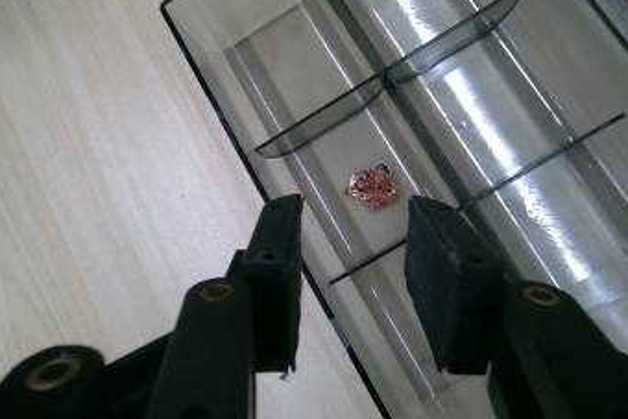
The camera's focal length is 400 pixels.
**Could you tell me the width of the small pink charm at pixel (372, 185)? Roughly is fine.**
I'd say 2 centimetres.

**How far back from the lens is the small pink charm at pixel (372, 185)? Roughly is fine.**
Estimated at 17 centimetres.

